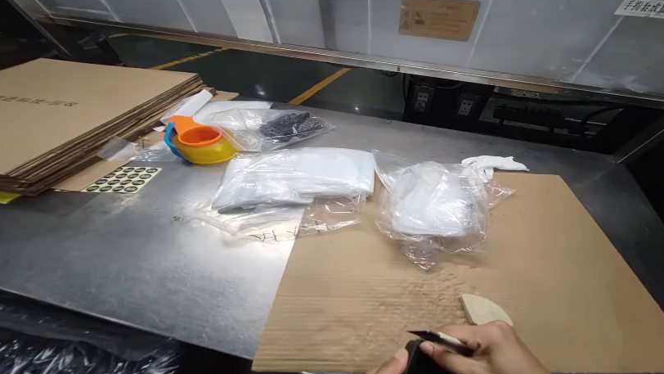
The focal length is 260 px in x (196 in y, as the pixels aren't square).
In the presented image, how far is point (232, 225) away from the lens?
0.474 meters

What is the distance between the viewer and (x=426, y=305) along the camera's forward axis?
1.074 ft

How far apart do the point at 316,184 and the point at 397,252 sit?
0.208 m

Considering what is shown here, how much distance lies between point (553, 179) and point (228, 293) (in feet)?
2.204

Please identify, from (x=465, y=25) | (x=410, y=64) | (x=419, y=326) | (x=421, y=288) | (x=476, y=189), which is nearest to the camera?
(x=419, y=326)

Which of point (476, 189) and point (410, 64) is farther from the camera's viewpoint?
point (410, 64)

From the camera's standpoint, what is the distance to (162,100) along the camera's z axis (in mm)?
747

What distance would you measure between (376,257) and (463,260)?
13.7 cm

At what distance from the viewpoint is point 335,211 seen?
1.541 feet

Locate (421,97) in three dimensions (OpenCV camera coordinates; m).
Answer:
(0.313, -0.408, 0.864)

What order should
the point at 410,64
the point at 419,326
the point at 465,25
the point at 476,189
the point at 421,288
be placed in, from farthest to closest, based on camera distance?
1. the point at 410,64
2. the point at 465,25
3. the point at 476,189
4. the point at 421,288
5. the point at 419,326

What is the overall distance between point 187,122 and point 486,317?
734mm

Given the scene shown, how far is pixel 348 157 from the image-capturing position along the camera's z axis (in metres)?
0.540

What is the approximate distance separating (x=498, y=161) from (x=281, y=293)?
1.784ft

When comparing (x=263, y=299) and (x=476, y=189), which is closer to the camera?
(x=263, y=299)

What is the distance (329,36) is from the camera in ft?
1.960

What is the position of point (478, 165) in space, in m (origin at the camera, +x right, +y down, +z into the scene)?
(0.322, -0.065, 0.522)

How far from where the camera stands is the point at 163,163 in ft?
2.080

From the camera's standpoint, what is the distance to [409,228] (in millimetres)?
392

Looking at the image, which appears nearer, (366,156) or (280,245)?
(280,245)

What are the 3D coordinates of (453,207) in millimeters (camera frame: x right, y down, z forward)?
(189, 41, 372)

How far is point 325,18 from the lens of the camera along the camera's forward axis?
57.0 centimetres

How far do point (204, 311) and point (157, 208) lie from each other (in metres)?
0.260
